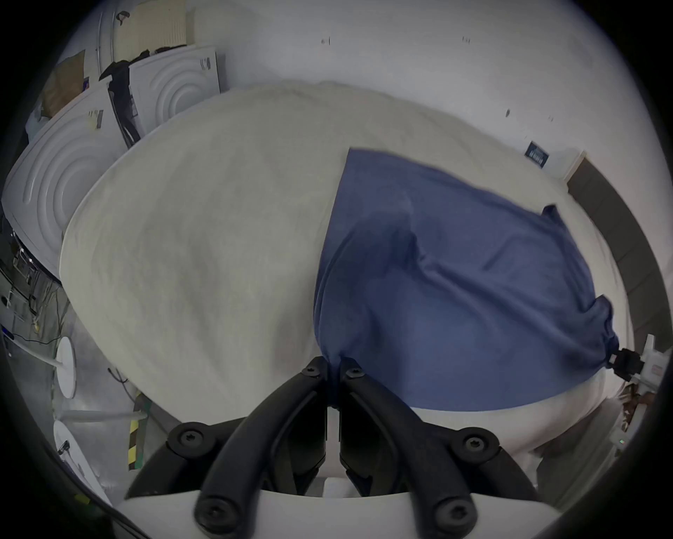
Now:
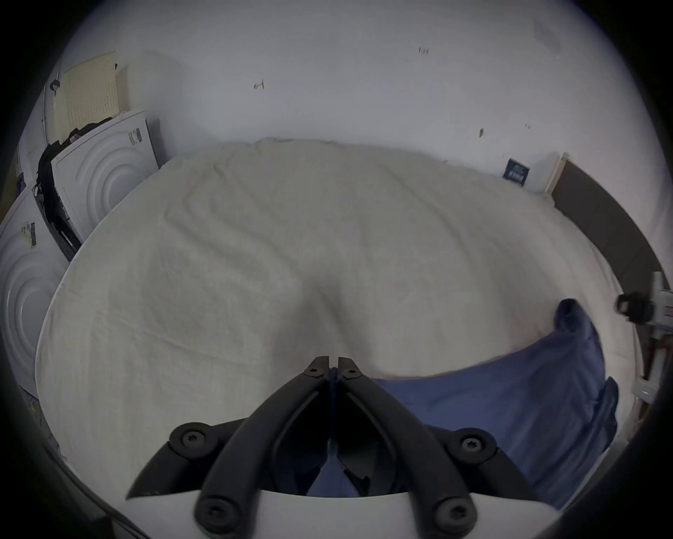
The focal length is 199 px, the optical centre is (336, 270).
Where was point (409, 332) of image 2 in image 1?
[434, 162]
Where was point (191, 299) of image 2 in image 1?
[300, 128]
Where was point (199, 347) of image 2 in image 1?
[308, 142]
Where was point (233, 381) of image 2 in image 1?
[333, 153]
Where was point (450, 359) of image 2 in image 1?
[460, 181]
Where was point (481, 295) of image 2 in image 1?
[481, 174]
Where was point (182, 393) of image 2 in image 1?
[291, 156]
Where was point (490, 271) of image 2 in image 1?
[490, 171]
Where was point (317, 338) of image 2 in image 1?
[383, 148]
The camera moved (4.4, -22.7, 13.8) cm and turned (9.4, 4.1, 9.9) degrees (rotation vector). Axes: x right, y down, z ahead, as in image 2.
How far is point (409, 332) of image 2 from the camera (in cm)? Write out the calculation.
Same point in image 1: (434, 162)
Lens distortion: too large to triangulate
Depth by eye ≈ 19.2 cm
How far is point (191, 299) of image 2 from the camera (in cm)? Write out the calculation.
Same point in image 1: (300, 128)
Lens distortion: too large to triangulate
Depth by eye ≈ 19.7 cm
